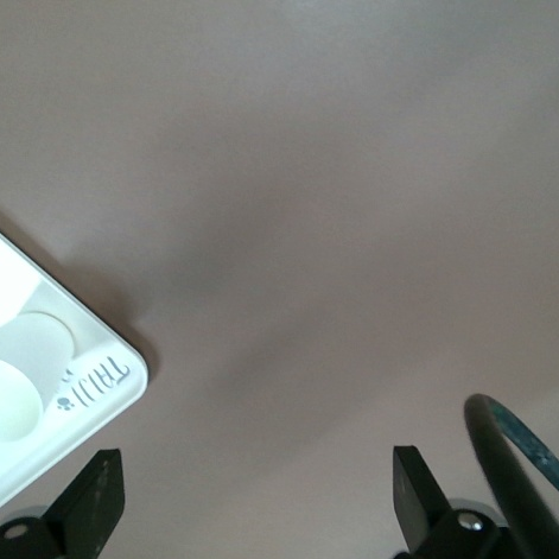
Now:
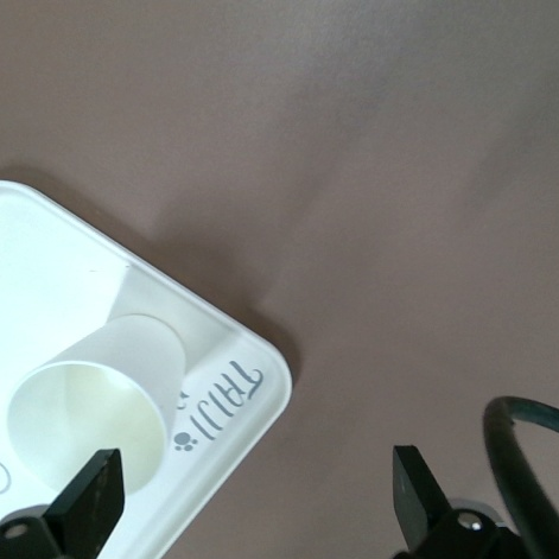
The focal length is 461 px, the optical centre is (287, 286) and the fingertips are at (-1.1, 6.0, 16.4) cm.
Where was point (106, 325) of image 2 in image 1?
[15, 320]
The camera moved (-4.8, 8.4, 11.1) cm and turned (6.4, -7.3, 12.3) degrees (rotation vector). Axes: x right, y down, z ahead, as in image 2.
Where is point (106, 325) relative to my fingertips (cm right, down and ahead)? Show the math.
Same point in image 1: (15, 320)
Lens distortion: small
Corrected for the turn = (15, 320) rotated by (-6.4, 7.3, -12.3) degrees = (102, 417)
Parallax in y = 417 - 325 = 92 px
Pixels from centre = 417 - 286 = 131 px
Depth = (focal length * move down - pixels from centre * move ahead) / parallax = (461 * 8.4 - 131 * 11.1) / 92 = (3872.4 - 1454.1) / 92 = 2418.3 / 92 = 26.3 cm
Right of the camera = (x - centre x) * depth / focal length = (106 - 287) * 26.3 / 461 = -10.3 cm
Down from the camera = (y - centre y) * depth / focal length = (325 - 286) * 26.3 / 461 = 2.2 cm
Offset = (right, down, depth) - fingertips = (-10.3, 2.2, 26.3) - (-1.1, 6.0, 16.4) = (-9.2, -3.8, 9.9) cm
Between the fingers? no
